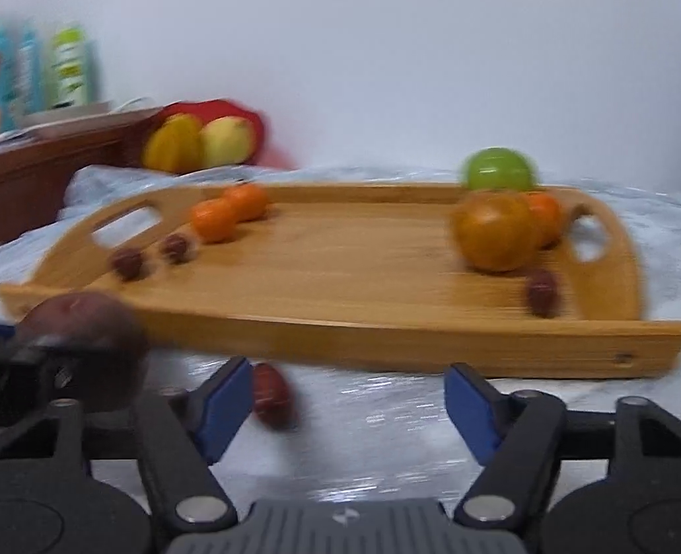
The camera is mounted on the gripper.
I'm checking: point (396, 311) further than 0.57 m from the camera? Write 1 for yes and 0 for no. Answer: 0
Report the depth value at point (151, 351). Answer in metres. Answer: 0.238 m.
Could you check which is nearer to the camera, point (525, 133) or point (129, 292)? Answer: Point (129, 292).
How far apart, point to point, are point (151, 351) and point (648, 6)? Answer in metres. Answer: 0.792 m.
